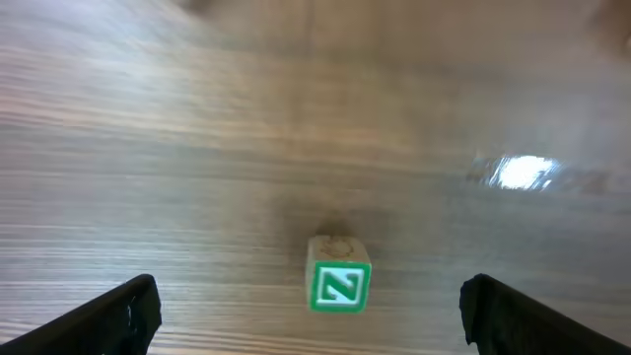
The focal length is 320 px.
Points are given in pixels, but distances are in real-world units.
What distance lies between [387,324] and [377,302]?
20mm

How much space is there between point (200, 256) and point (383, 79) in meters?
0.143

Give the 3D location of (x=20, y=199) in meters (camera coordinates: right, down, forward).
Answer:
(-0.160, 0.011, 0.171)

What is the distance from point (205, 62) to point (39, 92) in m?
0.084

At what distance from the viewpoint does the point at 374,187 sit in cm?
18.2

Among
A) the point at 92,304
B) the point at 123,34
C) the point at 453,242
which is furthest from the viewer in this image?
the point at 453,242

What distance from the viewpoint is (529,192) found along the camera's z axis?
0.189 meters

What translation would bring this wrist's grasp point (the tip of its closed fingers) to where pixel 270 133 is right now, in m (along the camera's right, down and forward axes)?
(-0.023, -0.057, 0.075)

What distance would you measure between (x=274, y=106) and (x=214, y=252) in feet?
0.299

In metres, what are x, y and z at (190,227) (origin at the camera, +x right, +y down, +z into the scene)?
(-0.071, 0.028, 0.181)

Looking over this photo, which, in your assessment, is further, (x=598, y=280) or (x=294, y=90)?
(x=598, y=280)

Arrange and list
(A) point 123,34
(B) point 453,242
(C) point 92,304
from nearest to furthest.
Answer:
(C) point 92,304, (A) point 123,34, (B) point 453,242

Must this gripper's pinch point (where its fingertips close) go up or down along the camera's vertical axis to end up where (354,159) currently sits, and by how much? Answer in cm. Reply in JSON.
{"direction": "up", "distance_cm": 4.4}

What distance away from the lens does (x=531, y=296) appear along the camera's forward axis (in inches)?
8.25

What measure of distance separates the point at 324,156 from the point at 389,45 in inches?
2.59

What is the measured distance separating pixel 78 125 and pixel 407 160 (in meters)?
0.175

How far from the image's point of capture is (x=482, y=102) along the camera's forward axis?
6.81 inches

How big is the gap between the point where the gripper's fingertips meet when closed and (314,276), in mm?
68

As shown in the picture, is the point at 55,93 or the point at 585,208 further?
the point at 585,208

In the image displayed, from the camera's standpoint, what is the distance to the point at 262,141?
0.561 ft

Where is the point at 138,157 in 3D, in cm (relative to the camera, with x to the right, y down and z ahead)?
(-9.5, -1.1, 16.9)

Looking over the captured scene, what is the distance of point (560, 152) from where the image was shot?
184 millimetres

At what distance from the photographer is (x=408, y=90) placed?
0.169 metres

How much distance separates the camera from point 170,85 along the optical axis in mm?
161

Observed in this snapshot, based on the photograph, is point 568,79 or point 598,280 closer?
point 568,79

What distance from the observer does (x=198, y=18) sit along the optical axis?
153 mm

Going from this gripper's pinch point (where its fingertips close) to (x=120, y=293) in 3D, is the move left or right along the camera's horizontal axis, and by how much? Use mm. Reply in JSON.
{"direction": "left", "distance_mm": 47}
